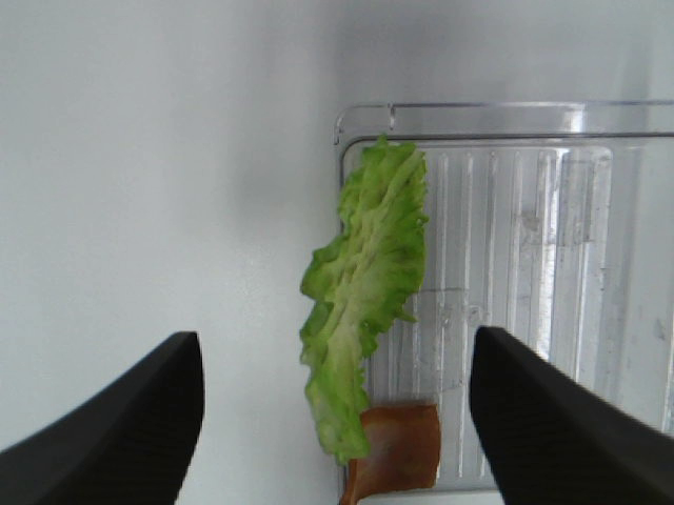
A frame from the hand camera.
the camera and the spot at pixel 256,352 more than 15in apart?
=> No
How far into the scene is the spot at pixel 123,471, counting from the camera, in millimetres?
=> Around 78mm
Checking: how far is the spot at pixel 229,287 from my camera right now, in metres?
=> Around 0.237m
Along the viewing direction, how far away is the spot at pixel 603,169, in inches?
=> Around 9.3in
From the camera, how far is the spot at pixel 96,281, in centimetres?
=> Around 23.3cm
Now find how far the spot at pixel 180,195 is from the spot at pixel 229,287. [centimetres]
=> Around 4.7cm
